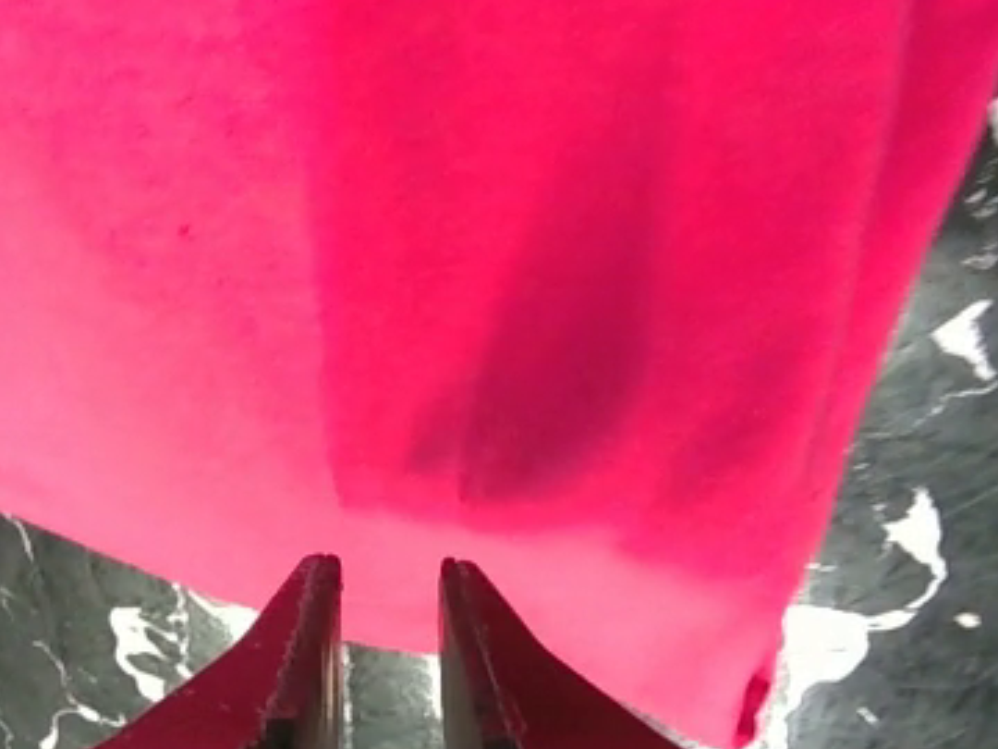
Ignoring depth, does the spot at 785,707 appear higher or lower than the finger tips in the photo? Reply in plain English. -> The spot at 785,707 is lower in the photo.
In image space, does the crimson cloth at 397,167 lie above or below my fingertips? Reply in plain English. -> In the 2D image, the crimson cloth at 397,167 is above the fingertips.
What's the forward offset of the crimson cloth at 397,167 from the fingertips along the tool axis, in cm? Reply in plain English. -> The approach depth from the fingertips to the crimson cloth at 397,167 is about 3.1 cm.
